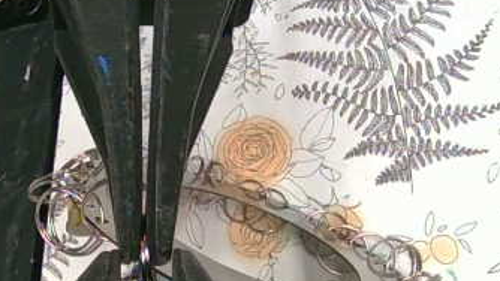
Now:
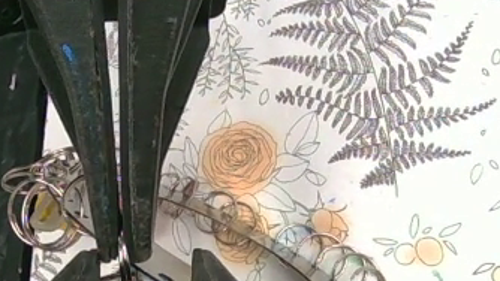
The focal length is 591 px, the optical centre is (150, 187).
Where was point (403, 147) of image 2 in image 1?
[419, 144]
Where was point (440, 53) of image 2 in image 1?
[459, 50]
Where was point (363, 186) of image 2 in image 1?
[378, 182]
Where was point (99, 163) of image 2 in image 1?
moved
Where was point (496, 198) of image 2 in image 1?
out of view
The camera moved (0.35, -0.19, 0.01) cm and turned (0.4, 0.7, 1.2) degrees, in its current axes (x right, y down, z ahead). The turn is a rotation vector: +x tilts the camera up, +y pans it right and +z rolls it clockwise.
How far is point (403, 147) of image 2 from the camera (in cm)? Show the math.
In image 1: (419, 144)
Lens distortion: small
Without the rotation = (419, 144) rotated by (-0.4, -0.7, -1.2) degrees = (409, 143)
Shift in x = 409 - 403 = 6 px, too small to triangulate
Estimated depth: about 27.3 cm
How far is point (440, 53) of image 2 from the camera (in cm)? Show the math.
In image 1: (459, 50)
Lens distortion: small
Without the rotation = (459, 50) rotated by (-0.4, -0.7, -1.2) degrees = (447, 49)
Shift in x = 447 - 440 = 7 px, too small to triangulate
Estimated depth: about 28.2 cm
